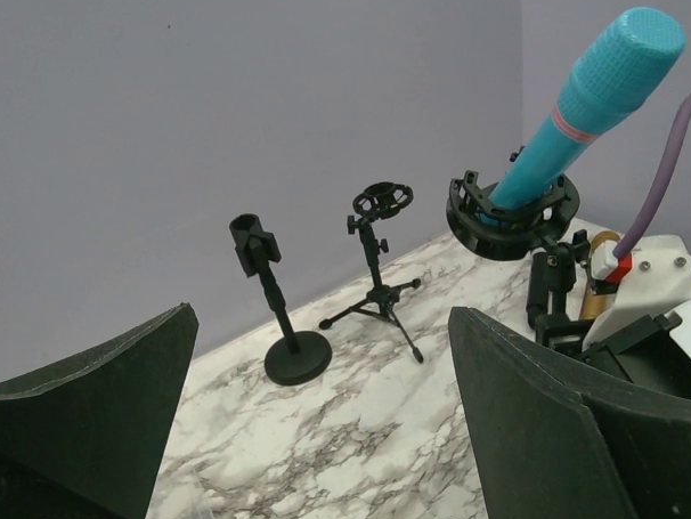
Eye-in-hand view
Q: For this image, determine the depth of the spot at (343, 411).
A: 609 mm
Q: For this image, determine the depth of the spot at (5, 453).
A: 67 mm
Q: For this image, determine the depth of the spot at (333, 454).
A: 554 mm
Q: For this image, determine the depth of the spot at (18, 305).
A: 619 mm
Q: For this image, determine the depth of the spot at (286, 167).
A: 734 mm
